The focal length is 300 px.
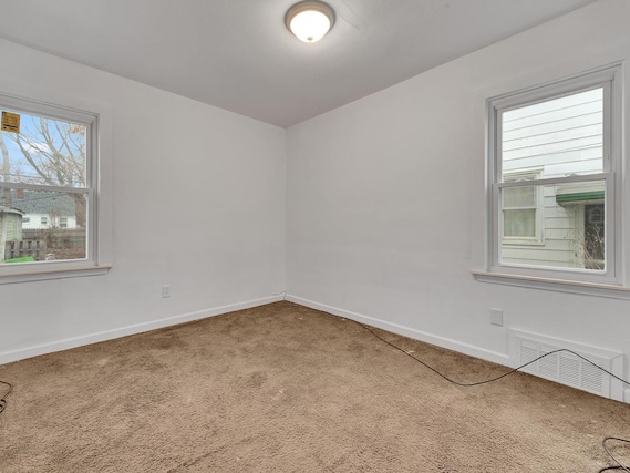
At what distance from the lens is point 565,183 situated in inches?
86.1

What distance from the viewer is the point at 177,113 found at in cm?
316

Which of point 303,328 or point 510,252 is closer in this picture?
point 510,252

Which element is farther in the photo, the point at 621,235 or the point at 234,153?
the point at 234,153

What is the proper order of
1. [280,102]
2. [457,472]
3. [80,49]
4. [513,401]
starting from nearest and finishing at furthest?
[457,472], [513,401], [80,49], [280,102]

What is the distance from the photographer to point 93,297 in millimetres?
2646

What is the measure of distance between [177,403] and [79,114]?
258cm

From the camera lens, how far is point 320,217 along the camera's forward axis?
3.79 meters

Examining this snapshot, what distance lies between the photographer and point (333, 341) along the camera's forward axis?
2810 mm

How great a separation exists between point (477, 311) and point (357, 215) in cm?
149

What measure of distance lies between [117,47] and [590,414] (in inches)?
159

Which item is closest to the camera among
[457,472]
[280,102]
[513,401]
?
[457,472]

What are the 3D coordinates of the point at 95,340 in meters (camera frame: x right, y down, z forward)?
(-2.00, 0.95, 2.64)

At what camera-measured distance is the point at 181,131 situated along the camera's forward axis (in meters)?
3.20

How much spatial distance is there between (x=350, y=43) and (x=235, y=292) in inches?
114

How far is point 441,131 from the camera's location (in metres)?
2.71

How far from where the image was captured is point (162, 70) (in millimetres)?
2666

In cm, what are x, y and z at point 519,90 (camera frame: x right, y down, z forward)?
(152, -109, 230)

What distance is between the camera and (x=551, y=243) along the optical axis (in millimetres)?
2278

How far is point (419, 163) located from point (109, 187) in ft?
9.51

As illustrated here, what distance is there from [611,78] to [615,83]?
0.15ft

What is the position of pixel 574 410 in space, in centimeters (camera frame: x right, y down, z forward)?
(151, 102, 182)
